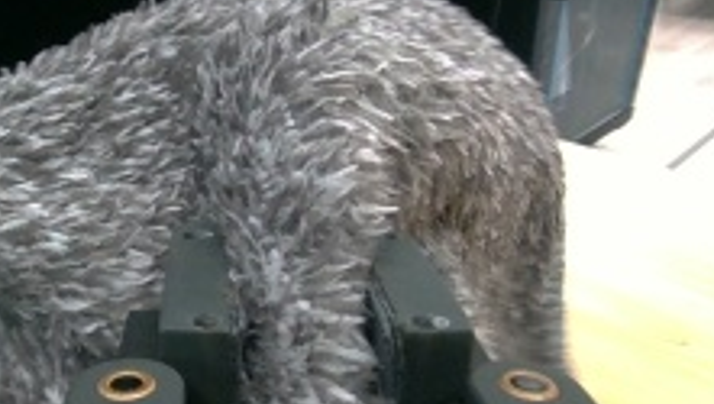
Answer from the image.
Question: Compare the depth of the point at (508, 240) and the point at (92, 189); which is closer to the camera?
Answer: point at (92, 189)

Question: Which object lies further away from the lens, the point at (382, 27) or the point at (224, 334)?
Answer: point at (382, 27)

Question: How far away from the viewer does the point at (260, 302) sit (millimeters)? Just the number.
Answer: 86

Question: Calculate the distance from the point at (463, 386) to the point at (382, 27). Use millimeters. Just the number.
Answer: 64

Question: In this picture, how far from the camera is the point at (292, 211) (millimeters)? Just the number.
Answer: 91

